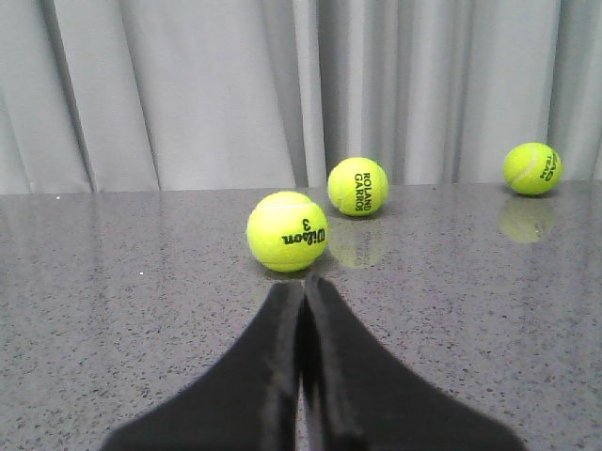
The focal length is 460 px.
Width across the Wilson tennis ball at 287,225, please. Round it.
0.07 m
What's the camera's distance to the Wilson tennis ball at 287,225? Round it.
0.36 m
